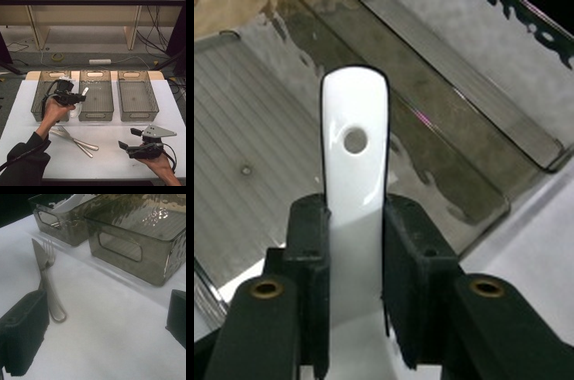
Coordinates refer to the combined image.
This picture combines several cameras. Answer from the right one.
1. Camera distance of the glossy handle at pixel (354, 163) (centimetres)? Round it. Leave out the unit.
9
2. Measure the glossy handle at pixel (354, 163) to the point at (502, 46), straight line. Measure in centimetres. Round it. Leave out the unit.
34
3. Estimate the distance from the camera to the point at (564, 138). Measure in centimetres. Round it. Leave out the unit.
39
4. Distance, the point at (297, 170) to the point at (366, 326) (centimetres)? Round it. Leave out the unit.
20
5. depth of the point at (297, 170)
Measure in centimetres. Round it. Leave out the unit.
27
